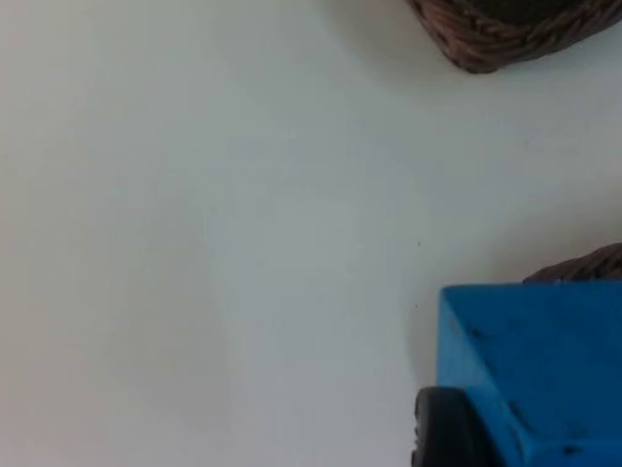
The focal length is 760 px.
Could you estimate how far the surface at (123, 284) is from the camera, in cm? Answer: Roughly 35.6 centimetres.
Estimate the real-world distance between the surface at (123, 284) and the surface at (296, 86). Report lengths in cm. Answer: Roughly 13.7 centimetres.
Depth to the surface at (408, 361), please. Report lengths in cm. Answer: Roughly 35.9 centimetres.
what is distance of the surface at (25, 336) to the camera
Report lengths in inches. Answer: Roughly 13.5 inches.
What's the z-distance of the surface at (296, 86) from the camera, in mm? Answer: Roughly 403 millimetres.
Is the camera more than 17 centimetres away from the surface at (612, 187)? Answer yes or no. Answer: Yes.
